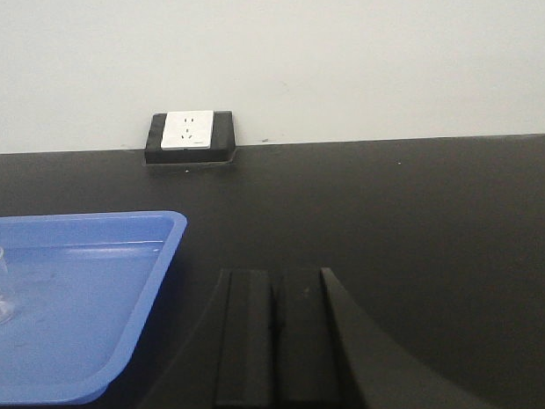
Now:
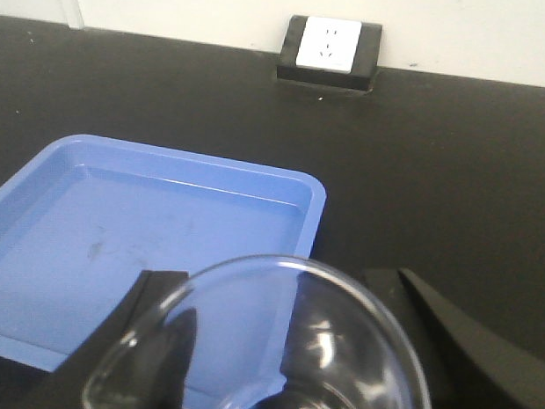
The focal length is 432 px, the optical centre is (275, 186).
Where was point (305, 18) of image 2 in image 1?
[165, 113]
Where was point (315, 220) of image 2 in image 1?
[174, 239]
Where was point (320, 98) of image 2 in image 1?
[186, 171]
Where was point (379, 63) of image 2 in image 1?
[237, 143]
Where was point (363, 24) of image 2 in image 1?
[215, 112]
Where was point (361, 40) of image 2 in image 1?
[215, 122]
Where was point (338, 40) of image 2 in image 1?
[196, 125]
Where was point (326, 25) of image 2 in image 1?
[184, 116]
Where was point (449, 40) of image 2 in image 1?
[287, 116]
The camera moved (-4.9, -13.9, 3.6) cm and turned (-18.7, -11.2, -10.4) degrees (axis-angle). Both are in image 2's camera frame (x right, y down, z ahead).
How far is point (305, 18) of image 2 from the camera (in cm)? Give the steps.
Match in image 1: (165, 113)
Lens distortion: small
Without the rotation = (165, 113) rotated by (18.7, 11.2, 10.4) degrees = (274, -55)
Disparity in y = -55 − 18 = -73 px
Pixels from centre = -55 − 186 = -241 px
Depth = (focal length × move down − pixels from centre × move ahead) / disparity = (432 × (-13.9) − (-241) × 3.6) / (-73) = (-6004.8 − (-867.6)) / (-73) = -5137.2 / (-73) = 70.4 cm
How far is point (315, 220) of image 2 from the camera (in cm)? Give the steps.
Match in image 1: (174, 239)
Lens distortion: small
Without the rotation = (174, 239) rotated by (18.7, 11.2, 10.4) degrees = (265, 86)
Disparity in y = 86 − 220 = -134 px
Pixels from centre = 86 − 186 = -100 px
Depth = (focal length × move down − pixels from centre × move ahead) / disparity = (432 × (-13.9) − (-100) × 3.6) / (-134) = (-6004.8 − (-360)) / (-134) = -5644.8 / (-134) = 42.1 cm
